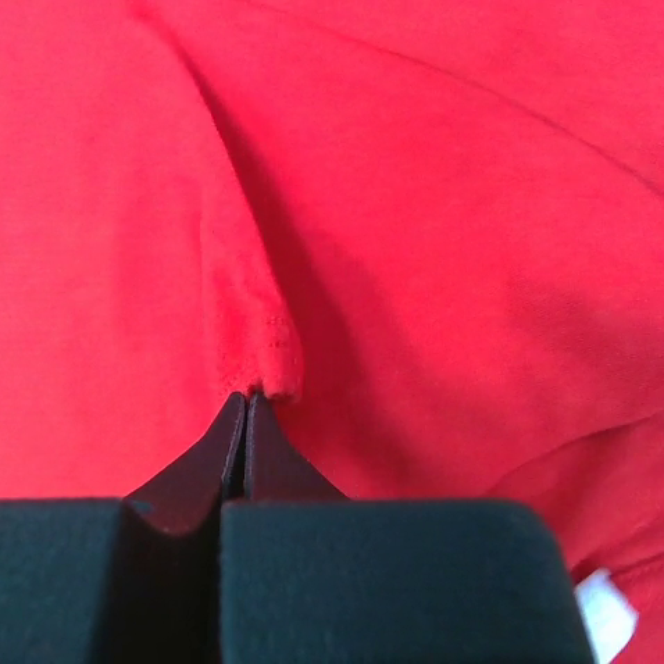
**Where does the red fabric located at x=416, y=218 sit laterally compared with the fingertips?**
4.7 centimeters to the right

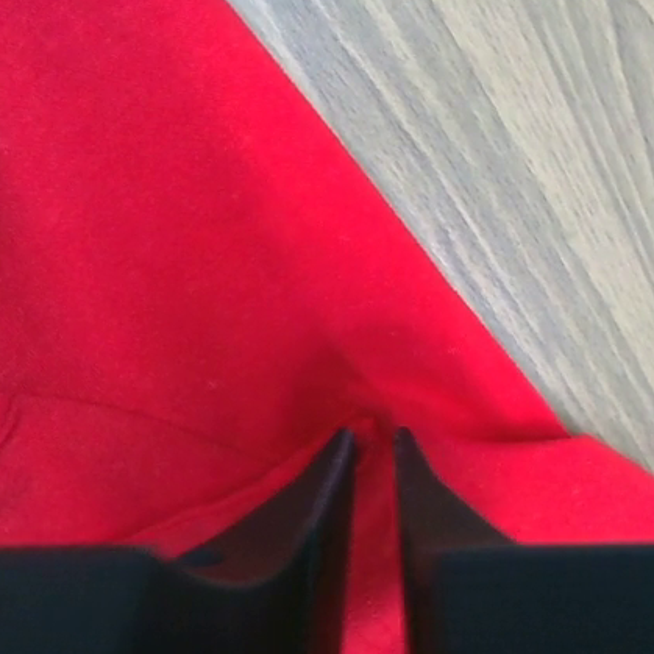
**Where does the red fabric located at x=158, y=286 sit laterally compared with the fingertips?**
4.5 centimeters to the left

